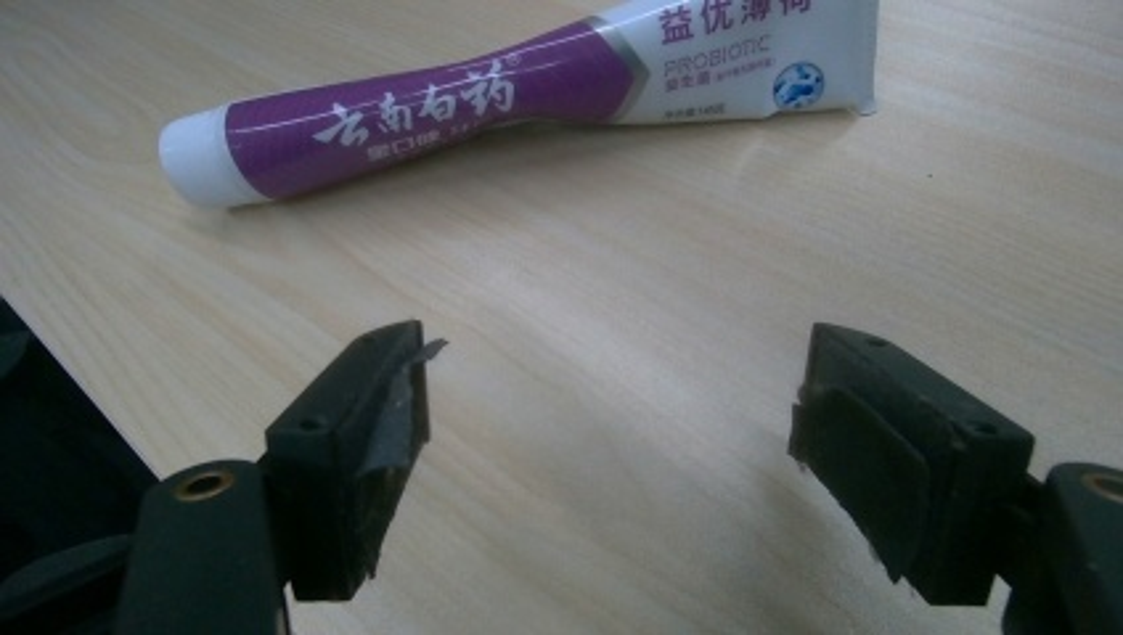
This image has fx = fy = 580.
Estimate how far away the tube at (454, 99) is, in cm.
15.5
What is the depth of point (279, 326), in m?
0.159
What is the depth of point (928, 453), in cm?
6.7
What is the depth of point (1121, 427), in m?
0.113
